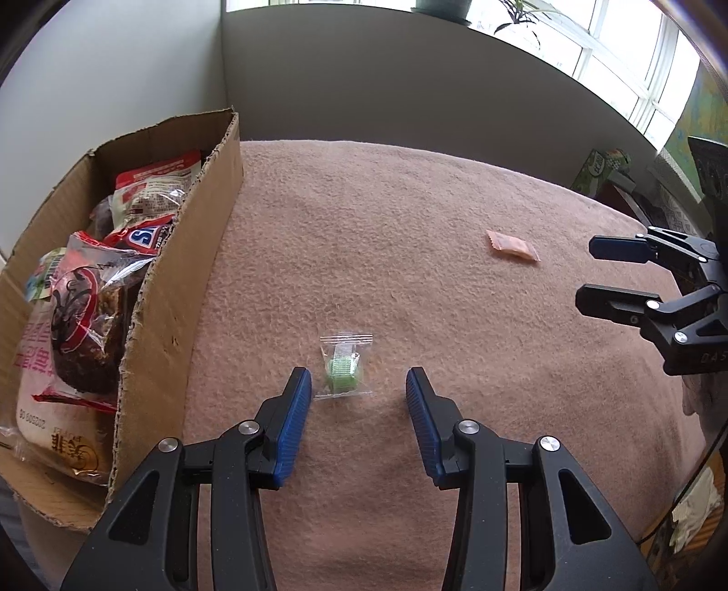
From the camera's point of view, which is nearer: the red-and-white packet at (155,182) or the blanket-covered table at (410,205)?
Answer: Pretty sure it's the red-and-white packet.
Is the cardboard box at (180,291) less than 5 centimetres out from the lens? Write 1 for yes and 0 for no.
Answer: 0
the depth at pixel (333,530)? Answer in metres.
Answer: It's 0.088 metres away.
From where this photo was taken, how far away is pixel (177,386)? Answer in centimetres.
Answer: Roughly 10.1 centimetres from the viewpoint.
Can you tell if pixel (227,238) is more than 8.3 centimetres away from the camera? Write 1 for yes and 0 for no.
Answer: 1
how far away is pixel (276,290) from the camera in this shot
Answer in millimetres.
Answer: Close to 152 millimetres.
